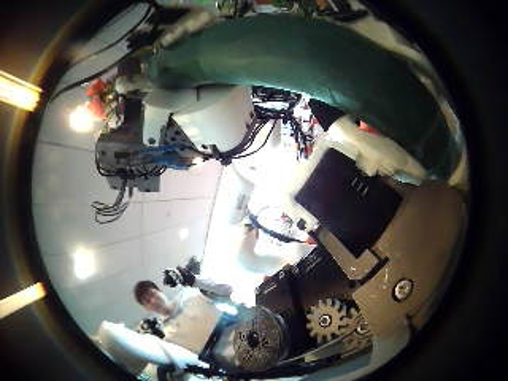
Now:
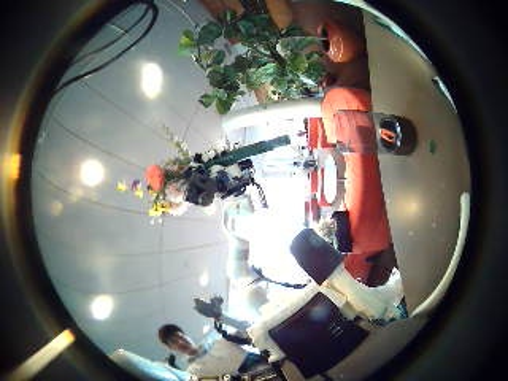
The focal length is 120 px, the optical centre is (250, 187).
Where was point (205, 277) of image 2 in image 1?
[185, 230]
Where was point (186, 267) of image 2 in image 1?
[168, 218]
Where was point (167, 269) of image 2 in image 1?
[149, 219]
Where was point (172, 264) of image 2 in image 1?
[154, 214]
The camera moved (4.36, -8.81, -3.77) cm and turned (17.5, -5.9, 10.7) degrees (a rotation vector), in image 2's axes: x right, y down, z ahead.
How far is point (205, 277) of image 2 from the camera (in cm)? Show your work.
Match in image 1: (185, 230)
Lens distortion: too large to triangulate
Depth by eye ≈ 209.5 cm
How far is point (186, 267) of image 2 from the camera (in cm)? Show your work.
Match in image 1: (168, 218)
Lens distortion: too large to triangulate
Depth by eye ≈ 174.1 cm
